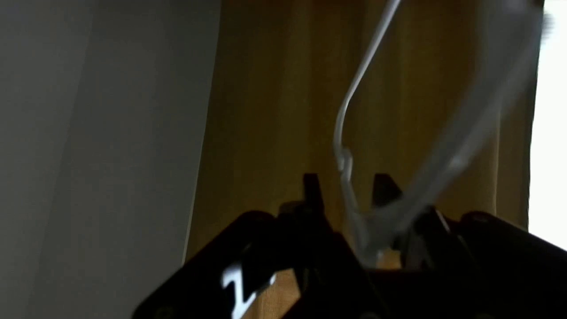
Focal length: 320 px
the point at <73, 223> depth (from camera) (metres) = 1.28
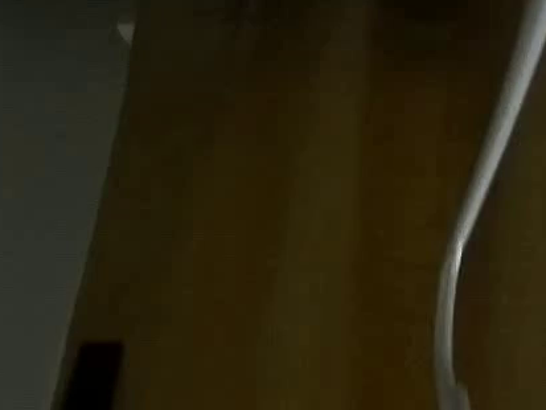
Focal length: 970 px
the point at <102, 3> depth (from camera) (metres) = 1.51
